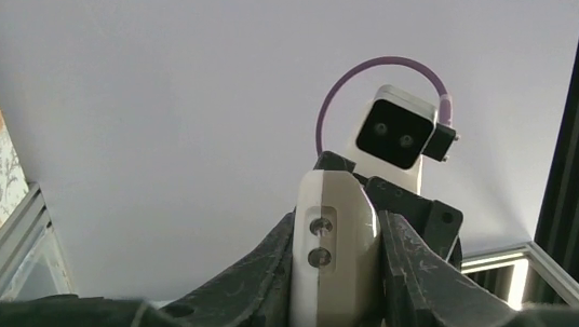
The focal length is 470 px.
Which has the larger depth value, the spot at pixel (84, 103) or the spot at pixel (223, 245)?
The spot at pixel (223, 245) is deeper.

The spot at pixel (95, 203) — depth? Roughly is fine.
Its depth is about 0.81 m.

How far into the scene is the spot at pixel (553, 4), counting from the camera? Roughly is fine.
0.76 m from the camera.

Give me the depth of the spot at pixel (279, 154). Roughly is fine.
The depth is 0.81 m.

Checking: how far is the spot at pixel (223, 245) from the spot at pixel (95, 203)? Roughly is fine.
Roughly 0.22 m.

